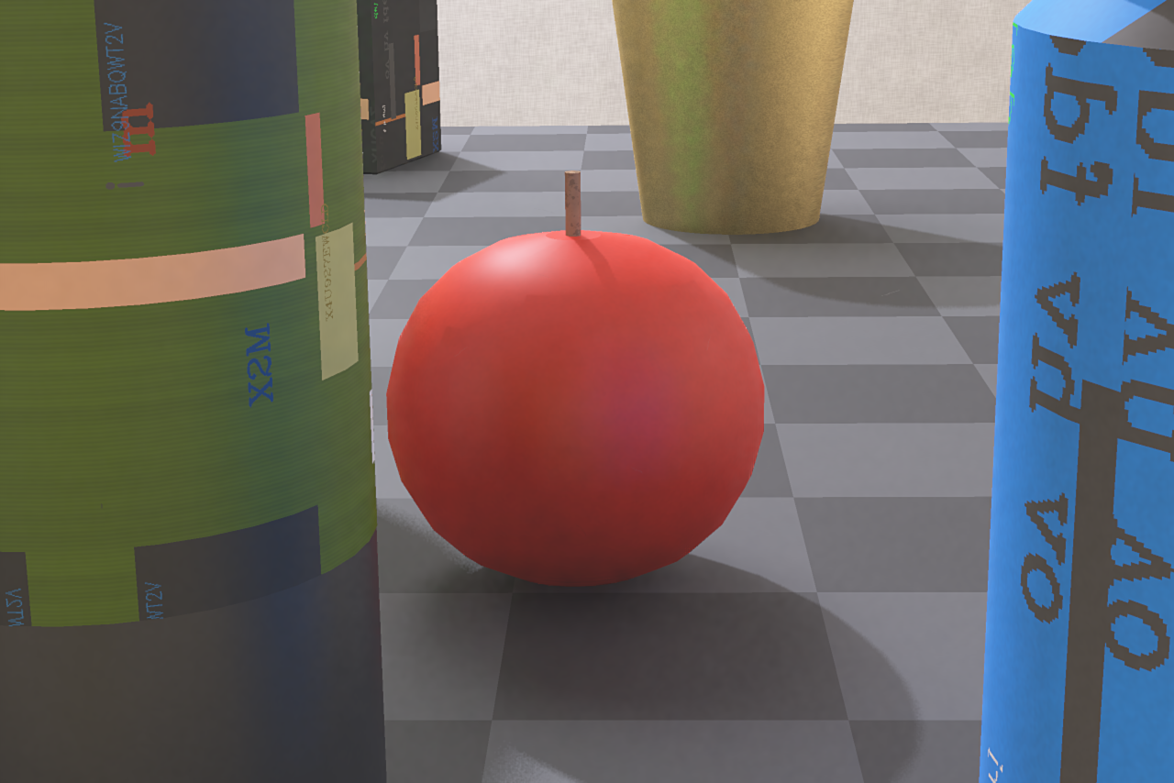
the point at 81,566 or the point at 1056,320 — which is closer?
the point at 1056,320

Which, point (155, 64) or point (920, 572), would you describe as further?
point (920, 572)

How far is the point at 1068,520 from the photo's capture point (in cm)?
18.1

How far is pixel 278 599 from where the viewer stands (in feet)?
0.702

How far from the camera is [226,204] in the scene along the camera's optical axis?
0.200m

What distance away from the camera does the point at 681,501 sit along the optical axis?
306mm

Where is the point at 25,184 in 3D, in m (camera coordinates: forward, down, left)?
(0.193, -0.020, 0.054)

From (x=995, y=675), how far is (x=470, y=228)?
452 millimetres

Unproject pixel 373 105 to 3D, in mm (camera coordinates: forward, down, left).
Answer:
(738, -105, 78)

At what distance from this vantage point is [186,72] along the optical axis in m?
0.195

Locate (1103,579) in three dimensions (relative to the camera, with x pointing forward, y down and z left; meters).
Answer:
(0.177, 0.017, -0.046)

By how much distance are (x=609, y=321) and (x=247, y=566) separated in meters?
0.102

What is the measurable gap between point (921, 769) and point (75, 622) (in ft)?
0.374

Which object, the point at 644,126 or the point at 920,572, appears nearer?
the point at 920,572

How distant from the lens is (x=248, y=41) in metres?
0.199

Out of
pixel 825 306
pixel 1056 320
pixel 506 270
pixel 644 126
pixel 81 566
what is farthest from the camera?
pixel 644 126

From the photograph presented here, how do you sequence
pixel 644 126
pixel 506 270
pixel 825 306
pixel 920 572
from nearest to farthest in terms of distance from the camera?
pixel 506 270 < pixel 920 572 < pixel 825 306 < pixel 644 126

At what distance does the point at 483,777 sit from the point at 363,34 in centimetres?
50.9

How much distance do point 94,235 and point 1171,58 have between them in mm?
101

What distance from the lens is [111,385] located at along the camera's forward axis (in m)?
0.199

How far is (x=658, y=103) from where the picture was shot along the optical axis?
2.022 feet

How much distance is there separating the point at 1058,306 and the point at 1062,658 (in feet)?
0.107

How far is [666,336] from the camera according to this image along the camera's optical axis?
30.2 cm
